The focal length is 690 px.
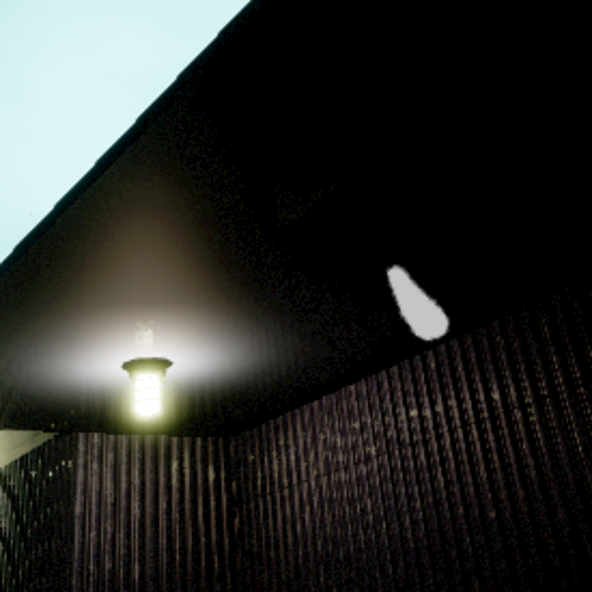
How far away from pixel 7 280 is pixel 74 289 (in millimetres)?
401

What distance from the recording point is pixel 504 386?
6.12 metres

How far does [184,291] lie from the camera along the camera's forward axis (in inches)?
196

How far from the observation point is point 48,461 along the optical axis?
8.52 meters

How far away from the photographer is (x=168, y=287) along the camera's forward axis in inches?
192

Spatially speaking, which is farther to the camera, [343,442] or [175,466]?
[175,466]

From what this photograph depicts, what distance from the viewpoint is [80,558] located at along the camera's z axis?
25.0 ft

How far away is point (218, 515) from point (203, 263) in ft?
16.6

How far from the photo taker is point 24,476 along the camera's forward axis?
8.97 m

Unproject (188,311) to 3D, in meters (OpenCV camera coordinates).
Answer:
(-0.78, 0.10, 5.30)

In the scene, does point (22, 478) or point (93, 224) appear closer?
point (93, 224)

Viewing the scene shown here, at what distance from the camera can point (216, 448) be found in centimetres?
909

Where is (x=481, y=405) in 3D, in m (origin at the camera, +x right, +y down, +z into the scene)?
(1.71, 1.00, 6.29)

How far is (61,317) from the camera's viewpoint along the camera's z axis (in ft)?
16.9

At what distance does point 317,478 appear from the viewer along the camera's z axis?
7.86 metres

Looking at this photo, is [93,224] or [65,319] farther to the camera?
[65,319]

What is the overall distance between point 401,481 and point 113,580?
10.6 feet

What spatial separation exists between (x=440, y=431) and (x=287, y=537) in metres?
2.50

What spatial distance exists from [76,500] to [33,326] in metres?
3.23

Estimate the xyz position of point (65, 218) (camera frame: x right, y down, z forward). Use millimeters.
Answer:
(-1246, -440, 3933)

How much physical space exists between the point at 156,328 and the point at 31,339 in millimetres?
892

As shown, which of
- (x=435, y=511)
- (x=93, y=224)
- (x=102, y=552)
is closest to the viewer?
(x=93, y=224)

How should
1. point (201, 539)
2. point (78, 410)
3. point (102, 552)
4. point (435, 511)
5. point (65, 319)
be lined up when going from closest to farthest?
point (65, 319)
point (435, 511)
point (78, 410)
point (102, 552)
point (201, 539)
